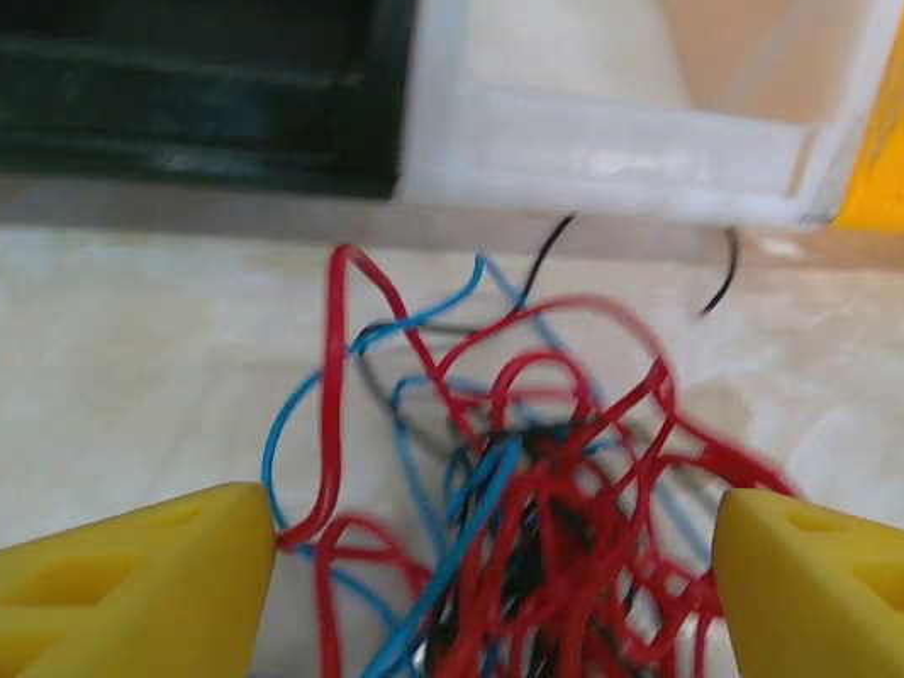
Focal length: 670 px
**Of two statements, 'the white bin at column 653, row 38 is left of the centre' and 'the white bin at column 653, row 38 is right of the centre', which is true, the second or the first?**
The second

**Gust hitting the black bin at column 170, row 21 on its centre-facing side: would it move right or left in the photo?**
Left

